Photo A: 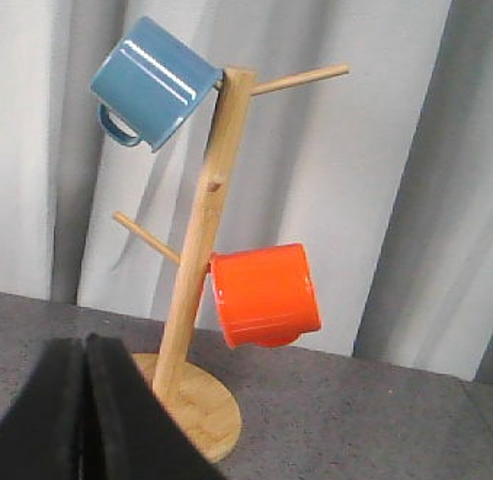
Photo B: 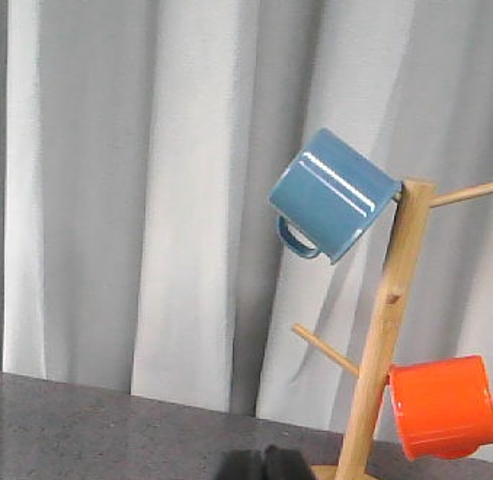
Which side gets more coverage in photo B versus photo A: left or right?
Left
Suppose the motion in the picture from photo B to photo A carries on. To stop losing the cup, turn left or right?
Left
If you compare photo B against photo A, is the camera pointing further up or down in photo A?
Down
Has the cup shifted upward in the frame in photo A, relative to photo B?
Yes
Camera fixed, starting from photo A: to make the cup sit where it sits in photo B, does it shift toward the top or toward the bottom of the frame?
Toward the bottom
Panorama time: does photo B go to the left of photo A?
Yes
